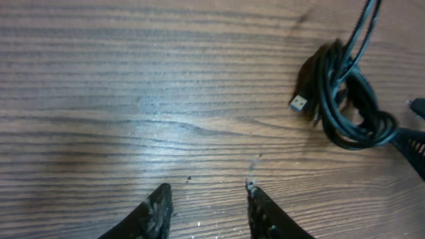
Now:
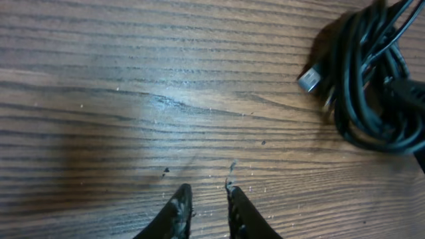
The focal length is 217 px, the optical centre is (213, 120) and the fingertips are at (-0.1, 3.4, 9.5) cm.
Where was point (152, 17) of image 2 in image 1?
[175, 67]
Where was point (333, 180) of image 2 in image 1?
[318, 183]
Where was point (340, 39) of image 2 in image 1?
[314, 70]
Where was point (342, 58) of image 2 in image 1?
[317, 83]
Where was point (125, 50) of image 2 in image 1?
[158, 91]
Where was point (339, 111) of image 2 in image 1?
[325, 122]
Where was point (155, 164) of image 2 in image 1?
[180, 174]
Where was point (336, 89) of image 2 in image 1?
[319, 106]
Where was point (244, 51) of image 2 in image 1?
[242, 86]
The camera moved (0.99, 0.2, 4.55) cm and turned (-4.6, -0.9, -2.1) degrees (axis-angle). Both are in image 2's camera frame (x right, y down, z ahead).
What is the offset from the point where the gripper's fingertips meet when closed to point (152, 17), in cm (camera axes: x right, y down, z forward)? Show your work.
Match in image 1: (175, 67)
Lens distortion: small
Without the rotation = (175, 67) rotated by (4.6, 0.9, 2.1) degrees = (180, 47)
Shift in y = 47 − 17 = 30 px
Pixels from centre = 47 − 120 = -73 px
Depth = (focal length × move down − pixels from centre × move ahead) / shift = (217 × 0.2 − (-73) × 4.55) / 30 = (43.4 − (-332.15)) / 30 = 375.55 / 30 = 12.5 cm
Right of the camera = (x − centre x) × depth / focal length = (152 − 213) × 12.5 / 217 = -3.5 cm
Down from the camera = (y − centre y) × depth / focal length = (17 − 120) × 12.5 / 217 = -5.9 cm
From the fingertips = (right, down, depth) − fingertips = (-3.5, -5.9, 12.5) − (-0.1, 3.4, 9.5) = (-3.4, -9.3, 3.0) cm
Between the fingers? no
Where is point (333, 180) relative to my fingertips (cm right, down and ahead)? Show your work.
Match in image 1: (318, 183)
Lens distortion: small
Without the rotation = (318, 183) rotated by (4.6, 0.9, 2.1) degrees = (318, 169)
Shift in x = 318 − 333 = -15 px
Pixels from centre = 318 − 213 = 105 px
Depth = (focal length × move right − pixels from centre × move ahead) / shift = (217 × 0.99 − 105 × 4.55) / (-15) = (214.83 − 477.75) / (-15) = -262.92 / (-15) = 17.5 cm
Right of the camera = (x − centre x) × depth / focal length = (333 − 213) × 17.5 / 217 = 9.7 cm
Down from the camera = (y − centre y) × depth / focal length = (180 − 120) × 17.5 / 217 = 4.8 cm
From the fingertips = (right, down, depth) − fingertips = (9.7, 4.8, 17.5) − (-0.1, 3.4, 9.5) = (9.8, 1.4, 8.0) cm
Between the fingers? no
